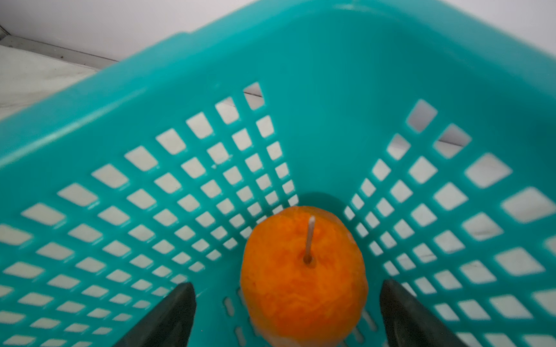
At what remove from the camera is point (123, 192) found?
7.6 cm

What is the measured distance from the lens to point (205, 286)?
0.427 ft

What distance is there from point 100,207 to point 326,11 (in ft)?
0.31

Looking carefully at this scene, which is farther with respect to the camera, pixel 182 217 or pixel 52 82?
pixel 52 82

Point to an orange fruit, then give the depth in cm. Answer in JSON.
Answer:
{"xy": [302, 282], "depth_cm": 9.0}

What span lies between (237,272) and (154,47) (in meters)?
0.11

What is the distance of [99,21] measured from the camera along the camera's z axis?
0.762 ft

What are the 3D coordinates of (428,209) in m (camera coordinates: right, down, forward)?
(0.053, 0.012, 0.075)

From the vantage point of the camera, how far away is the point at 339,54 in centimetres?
6.9

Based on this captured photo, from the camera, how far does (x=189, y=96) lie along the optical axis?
6.7 centimetres

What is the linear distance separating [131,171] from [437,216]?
104mm

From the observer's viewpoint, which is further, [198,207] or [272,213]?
[272,213]

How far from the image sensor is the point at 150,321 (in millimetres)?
73

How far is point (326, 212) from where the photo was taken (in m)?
0.11

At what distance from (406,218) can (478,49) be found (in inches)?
2.26

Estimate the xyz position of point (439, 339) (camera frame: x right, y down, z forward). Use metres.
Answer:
(0.046, 0.044, 0.061)

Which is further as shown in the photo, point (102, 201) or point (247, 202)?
point (247, 202)

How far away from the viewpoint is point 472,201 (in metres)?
0.06
